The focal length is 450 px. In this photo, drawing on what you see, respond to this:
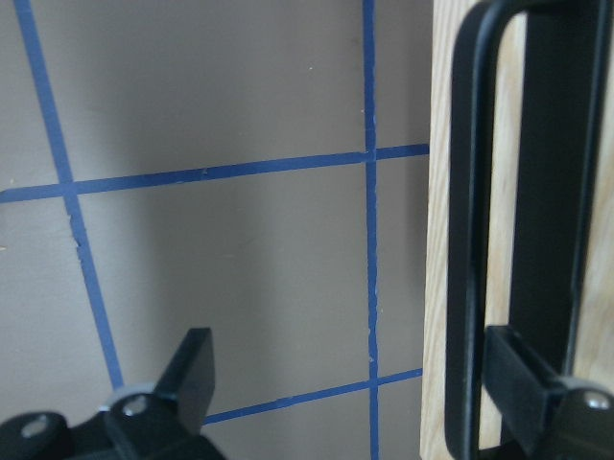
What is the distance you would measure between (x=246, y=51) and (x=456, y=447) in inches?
11.44

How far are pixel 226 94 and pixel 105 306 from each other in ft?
0.650

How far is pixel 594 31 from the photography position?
11.9 cm

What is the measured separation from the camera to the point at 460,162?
0.126 metres

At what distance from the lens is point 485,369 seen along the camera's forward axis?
141mm

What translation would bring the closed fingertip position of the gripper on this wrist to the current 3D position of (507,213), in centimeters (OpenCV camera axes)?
(6.9, -4.5, 2.7)

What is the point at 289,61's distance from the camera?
342mm

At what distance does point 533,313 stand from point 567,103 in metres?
0.067

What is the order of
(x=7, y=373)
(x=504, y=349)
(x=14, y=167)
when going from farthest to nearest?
(x=7, y=373) > (x=14, y=167) > (x=504, y=349)

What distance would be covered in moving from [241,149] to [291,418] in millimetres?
274

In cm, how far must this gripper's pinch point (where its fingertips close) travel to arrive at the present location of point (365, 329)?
28.8

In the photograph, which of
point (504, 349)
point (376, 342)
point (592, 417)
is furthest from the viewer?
point (376, 342)

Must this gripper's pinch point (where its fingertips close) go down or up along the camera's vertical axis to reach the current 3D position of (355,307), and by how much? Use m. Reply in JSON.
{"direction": "down", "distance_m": 0.036}

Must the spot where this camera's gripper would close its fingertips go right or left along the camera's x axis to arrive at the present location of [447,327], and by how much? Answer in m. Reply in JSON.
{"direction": "right", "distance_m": 0.032}

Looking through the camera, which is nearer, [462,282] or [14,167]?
[462,282]

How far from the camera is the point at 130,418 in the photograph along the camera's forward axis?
0.309 feet

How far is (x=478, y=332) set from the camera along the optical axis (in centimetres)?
13.5

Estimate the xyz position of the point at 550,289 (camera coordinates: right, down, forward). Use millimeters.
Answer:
(74, 19, 142)

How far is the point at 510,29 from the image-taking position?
6.86 inches

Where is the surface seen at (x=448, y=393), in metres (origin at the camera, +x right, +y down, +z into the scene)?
(0.044, 0.055, 0.149)

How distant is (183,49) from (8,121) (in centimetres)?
13.0

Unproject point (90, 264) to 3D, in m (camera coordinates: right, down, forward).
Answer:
(-0.177, 0.028, 0.353)

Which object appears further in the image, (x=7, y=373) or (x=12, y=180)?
(x=7, y=373)

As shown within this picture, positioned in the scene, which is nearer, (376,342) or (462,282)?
(462,282)

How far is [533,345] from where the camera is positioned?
0.150m

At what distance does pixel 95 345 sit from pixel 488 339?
34.3cm

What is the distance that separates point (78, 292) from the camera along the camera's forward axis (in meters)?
0.358
